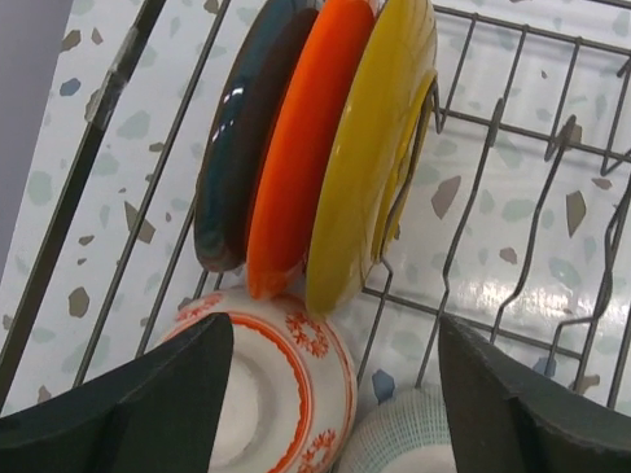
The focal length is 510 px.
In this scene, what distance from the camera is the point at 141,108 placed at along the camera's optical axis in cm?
34.6

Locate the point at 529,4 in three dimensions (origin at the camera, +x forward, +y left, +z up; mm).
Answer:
(305, -133, 145)

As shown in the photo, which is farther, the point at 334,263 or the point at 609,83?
the point at 609,83

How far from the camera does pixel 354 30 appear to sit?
0.568ft

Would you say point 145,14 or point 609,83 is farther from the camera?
point 609,83

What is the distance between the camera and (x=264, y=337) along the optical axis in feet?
0.751

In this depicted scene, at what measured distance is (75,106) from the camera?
357 millimetres

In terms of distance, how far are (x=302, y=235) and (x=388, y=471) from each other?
10.9 cm

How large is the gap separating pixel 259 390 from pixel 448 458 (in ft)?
0.274

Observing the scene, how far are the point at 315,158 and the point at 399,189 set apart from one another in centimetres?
5.7

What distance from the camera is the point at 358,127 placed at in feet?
0.513

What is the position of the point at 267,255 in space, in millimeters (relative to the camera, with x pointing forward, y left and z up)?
(183, 17, -7)

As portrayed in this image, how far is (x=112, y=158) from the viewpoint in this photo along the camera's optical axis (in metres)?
0.343

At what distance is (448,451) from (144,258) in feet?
0.707

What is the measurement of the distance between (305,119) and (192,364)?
0.085m

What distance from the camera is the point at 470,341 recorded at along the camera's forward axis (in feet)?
0.379

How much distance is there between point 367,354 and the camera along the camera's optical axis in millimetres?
280

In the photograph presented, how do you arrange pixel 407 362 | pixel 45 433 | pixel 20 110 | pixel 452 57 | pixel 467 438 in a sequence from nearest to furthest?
pixel 45 433 < pixel 467 438 < pixel 407 362 < pixel 452 57 < pixel 20 110

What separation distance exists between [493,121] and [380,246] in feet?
0.456

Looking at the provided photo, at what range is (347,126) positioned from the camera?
155 millimetres

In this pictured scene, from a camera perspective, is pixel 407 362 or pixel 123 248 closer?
pixel 407 362

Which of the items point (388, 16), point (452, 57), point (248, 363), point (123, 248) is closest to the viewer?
point (388, 16)

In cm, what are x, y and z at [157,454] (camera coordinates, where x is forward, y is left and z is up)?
(9.6, 2.9, -4.0)
